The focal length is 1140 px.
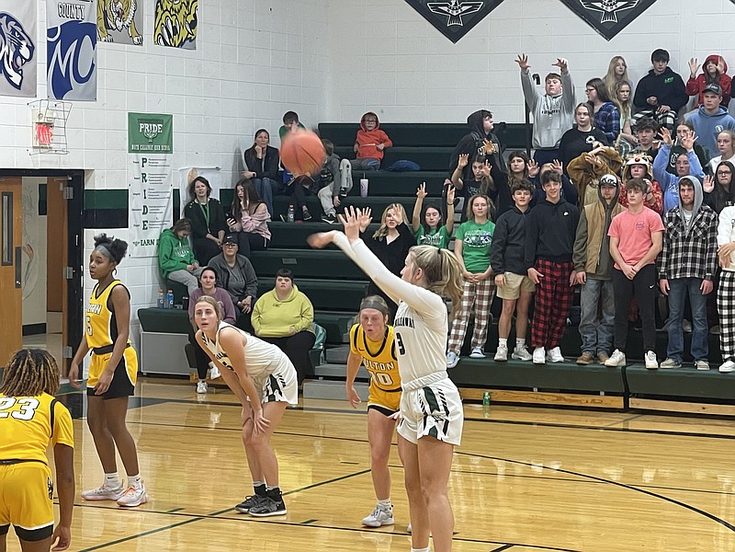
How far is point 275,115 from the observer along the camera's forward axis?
52.2ft

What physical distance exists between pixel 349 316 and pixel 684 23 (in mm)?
6026

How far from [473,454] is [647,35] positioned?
8.06 meters

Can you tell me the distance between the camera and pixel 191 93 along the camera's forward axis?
14.4 metres

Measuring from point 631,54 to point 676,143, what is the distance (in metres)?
3.50

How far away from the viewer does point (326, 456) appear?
29.9 ft

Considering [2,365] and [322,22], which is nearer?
[2,365]

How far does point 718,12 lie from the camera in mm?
14648

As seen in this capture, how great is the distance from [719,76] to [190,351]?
7118 millimetres

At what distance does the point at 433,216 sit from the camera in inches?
476

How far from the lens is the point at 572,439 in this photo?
981cm

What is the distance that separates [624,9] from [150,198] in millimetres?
6768

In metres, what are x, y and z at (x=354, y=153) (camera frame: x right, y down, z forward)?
(-0.19, -1.73, 16.02)

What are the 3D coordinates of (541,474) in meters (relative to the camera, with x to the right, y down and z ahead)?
(1.29, 1.46, 8.41)

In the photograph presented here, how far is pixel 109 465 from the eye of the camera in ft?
24.4

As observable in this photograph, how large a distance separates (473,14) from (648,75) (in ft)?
9.66

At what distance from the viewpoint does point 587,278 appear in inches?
444

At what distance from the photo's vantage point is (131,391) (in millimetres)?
7434

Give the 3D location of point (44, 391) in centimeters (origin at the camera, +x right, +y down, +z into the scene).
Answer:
(-135, 48, 477)

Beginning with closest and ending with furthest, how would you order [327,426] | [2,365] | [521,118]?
[327,426] → [2,365] → [521,118]

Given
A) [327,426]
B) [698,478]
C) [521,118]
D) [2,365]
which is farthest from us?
[521,118]

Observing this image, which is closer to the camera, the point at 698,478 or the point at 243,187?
the point at 698,478

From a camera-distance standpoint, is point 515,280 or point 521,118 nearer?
point 515,280
